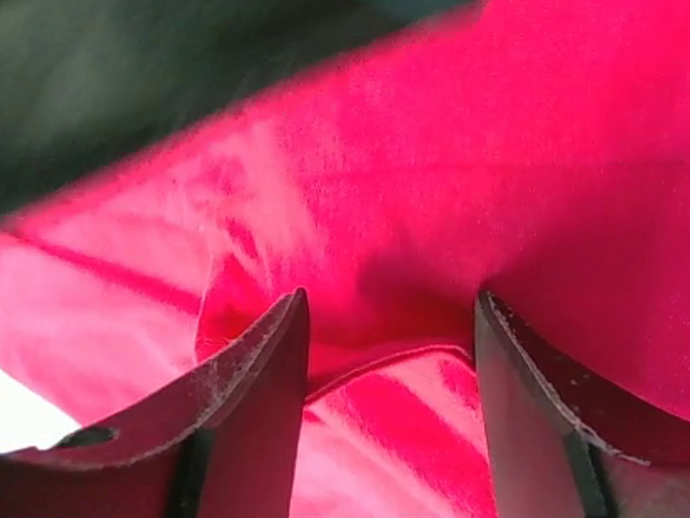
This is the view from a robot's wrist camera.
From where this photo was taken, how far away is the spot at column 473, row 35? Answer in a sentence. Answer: From the lens, the spot at column 473, row 35 is about 5.3 in away.
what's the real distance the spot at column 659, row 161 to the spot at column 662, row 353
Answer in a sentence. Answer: The distance of the spot at column 659, row 161 from the spot at column 662, row 353 is about 1.5 in.
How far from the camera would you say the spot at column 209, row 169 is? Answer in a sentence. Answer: Looking through the camera, the spot at column 209, row 169 is about 8.2 in away.
